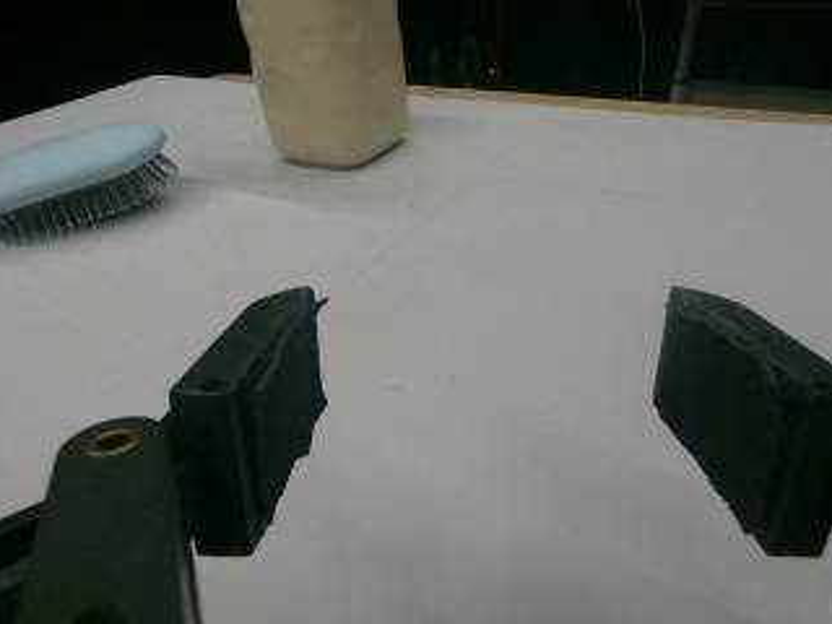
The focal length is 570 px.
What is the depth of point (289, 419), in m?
0.084
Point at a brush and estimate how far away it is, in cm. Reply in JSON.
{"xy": [79, 178], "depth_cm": 31.8}
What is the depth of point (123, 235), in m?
0.324
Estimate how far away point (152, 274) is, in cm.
28.4
